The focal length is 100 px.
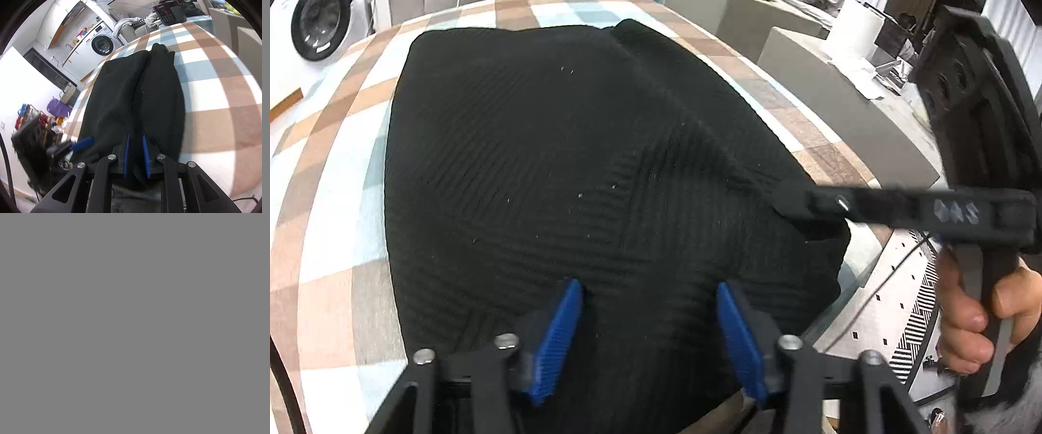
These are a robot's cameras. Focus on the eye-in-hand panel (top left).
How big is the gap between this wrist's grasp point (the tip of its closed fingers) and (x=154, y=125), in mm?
34

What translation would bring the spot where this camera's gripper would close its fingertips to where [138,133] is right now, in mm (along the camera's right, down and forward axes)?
(4, -8, 12)

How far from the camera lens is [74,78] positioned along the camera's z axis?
2.881m

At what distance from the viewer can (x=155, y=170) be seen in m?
0.065

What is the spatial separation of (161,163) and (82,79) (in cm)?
353.3

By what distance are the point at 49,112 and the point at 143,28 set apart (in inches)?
81.30

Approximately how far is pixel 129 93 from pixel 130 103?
0.022m

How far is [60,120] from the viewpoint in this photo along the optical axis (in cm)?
92.5

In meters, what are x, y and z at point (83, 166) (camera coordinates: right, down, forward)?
(-0.041, 0.042, 0.063)

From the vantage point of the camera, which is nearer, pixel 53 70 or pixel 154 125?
pixel 154 125

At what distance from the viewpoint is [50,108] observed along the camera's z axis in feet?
4.100

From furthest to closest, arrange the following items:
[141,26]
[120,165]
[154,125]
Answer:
[141,26] > [154,125] > [120,165]

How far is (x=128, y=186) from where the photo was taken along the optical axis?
0.382ft

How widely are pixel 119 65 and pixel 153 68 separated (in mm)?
128

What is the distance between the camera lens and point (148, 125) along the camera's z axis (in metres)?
0.142

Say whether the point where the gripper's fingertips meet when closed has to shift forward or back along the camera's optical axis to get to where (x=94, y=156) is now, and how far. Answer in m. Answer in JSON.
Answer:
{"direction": "forward", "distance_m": 0.028}

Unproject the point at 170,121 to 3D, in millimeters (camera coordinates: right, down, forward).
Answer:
(49, 11, 134)

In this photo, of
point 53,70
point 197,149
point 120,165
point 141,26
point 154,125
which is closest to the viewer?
point 120,165

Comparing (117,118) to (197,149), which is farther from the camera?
(117,118)

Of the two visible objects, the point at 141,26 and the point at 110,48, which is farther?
the point at 110,48

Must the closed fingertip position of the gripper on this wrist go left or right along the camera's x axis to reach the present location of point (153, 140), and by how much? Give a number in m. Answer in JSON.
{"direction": "right", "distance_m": 0.024}

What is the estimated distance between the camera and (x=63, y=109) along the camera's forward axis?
56.21 inches

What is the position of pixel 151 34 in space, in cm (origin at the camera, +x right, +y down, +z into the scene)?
(9.1, -42.4, 41.5)

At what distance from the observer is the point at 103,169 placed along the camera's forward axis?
0.060 metres

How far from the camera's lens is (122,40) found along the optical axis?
158.8 centimetres

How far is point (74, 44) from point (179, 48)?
3.440m

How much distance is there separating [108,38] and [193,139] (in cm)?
215.5
